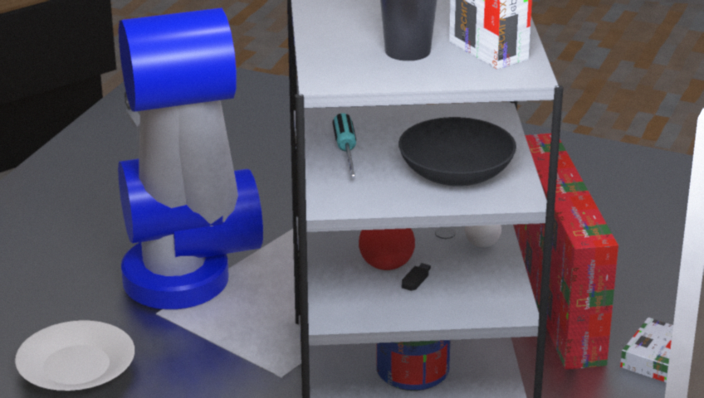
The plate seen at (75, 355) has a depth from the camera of 2.0 m.
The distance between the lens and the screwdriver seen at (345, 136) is 1.8 m.
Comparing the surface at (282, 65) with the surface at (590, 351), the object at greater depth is the surface at (282, 65).
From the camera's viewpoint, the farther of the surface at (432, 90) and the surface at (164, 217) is the surface at (164, 217).
